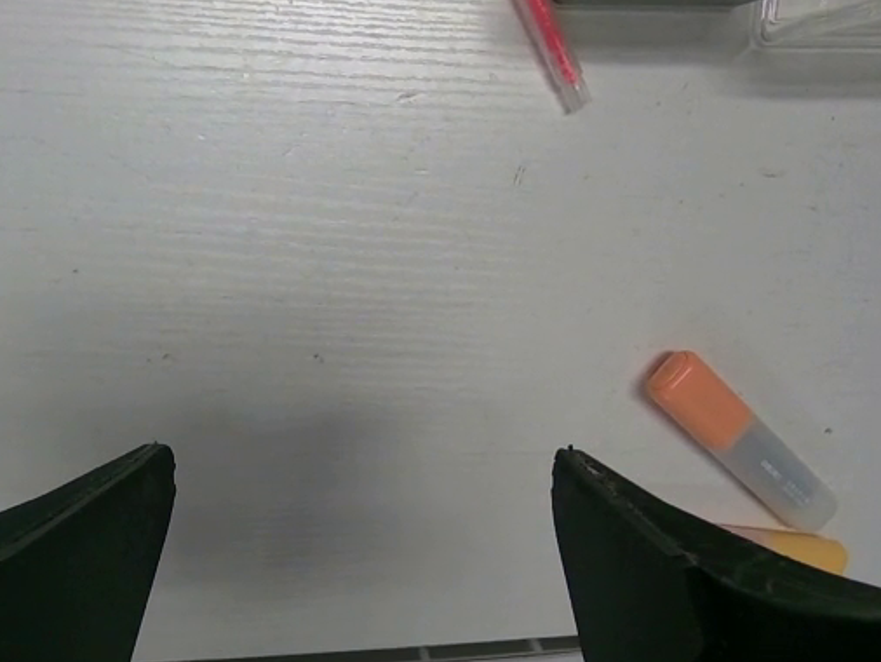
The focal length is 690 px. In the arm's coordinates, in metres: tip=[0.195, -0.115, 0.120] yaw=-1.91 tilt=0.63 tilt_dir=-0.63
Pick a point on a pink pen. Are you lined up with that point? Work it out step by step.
Pink pen: at (558, 49)
Going straight down, the gripper lands at: (312, 349)
Error right in the image ≈ 0.087 m
Error up in the image ≈ 0.103 m
Image right, in the arm's axes = (cos(yaw), sin(yaw)) = (cos(-1.91), sin(-1.91)) = (-0.333, -0.943)
Image up, in the arm's axes = (-sin(yaw), cos(yaw)) = (0.943, -0.333)
Move = error right × image right + error up × image up = 0.087 × (-0.333, -0.943) + 0.103 × (0.943, -0.333) = (0.068, -0.116) m
Target = tip + move = (0.195, -0.115) + (0.068, -0.116) = (0.263, -0.231) m
Length of the move = √(0.068² + (-0.116)²) = 0.134 m
Lined up (within 0.02 m)? 0.134 ≥ 0.02, so no
